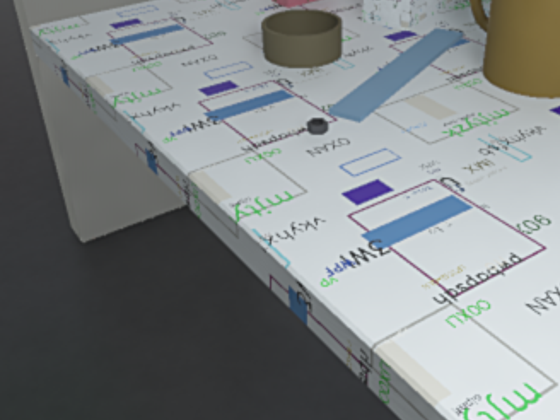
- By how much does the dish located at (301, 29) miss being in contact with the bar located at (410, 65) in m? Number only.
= 0.045
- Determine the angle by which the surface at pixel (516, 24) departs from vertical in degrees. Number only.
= 0
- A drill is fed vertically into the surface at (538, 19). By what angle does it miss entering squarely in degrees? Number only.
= 90
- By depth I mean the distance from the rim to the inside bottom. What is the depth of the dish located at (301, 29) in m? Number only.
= 0.022
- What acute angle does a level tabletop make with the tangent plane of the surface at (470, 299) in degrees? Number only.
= 0
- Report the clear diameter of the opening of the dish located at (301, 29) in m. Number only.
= 0.062
